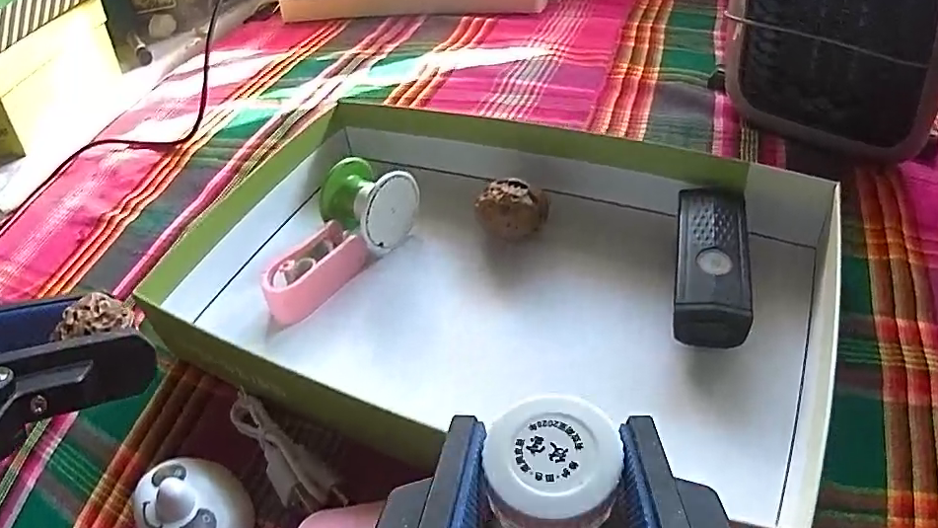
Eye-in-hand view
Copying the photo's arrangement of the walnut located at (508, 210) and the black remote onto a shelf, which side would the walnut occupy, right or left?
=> left
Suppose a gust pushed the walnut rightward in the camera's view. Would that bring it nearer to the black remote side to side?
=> yes
